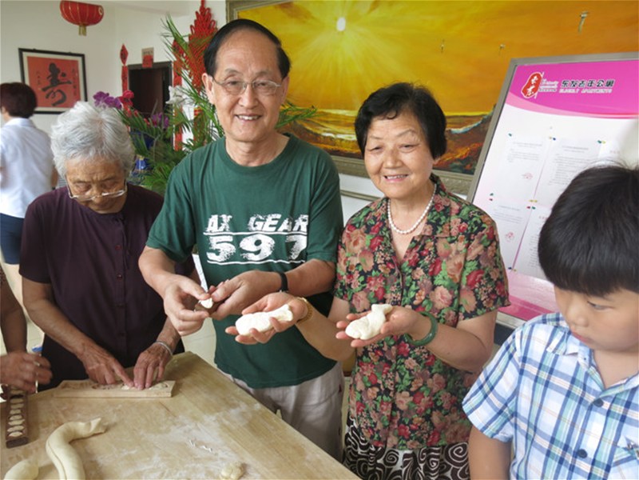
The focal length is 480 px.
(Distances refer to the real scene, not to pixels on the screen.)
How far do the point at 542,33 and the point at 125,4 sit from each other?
423 cm

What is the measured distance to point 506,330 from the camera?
2.04 meters

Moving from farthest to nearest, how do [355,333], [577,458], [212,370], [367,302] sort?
[212,370] → [367,302] → [355,333] → [577,458]

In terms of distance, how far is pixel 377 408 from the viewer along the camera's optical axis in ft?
4.16

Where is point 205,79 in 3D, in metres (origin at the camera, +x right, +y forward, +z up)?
(-0.34, 1.42, 0.48)

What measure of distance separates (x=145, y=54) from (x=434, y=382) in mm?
7039

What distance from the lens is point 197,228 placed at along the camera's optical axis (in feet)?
4.85

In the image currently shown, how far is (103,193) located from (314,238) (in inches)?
26.6

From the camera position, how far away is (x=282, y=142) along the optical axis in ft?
4.77

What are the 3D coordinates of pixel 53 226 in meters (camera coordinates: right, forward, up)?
(-0.85, 1.52, 0.04)

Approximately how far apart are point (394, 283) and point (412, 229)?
0.15 metres

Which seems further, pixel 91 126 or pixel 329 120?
pixel 329 120

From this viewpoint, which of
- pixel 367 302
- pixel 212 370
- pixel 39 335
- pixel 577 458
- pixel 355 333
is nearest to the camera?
pixel 577 458

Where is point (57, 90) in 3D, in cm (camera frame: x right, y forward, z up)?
(-419, 759, 238)

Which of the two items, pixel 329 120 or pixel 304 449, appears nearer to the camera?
pixel 304 449

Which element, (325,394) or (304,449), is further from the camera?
(325,394)

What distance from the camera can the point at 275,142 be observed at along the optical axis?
1.44 meters

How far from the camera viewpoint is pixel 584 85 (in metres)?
1.92

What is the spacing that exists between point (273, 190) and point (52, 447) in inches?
33.5

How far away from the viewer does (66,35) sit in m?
7.48

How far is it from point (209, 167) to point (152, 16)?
6228 millimetres

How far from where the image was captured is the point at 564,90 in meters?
1.99

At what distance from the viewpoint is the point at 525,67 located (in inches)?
84.3
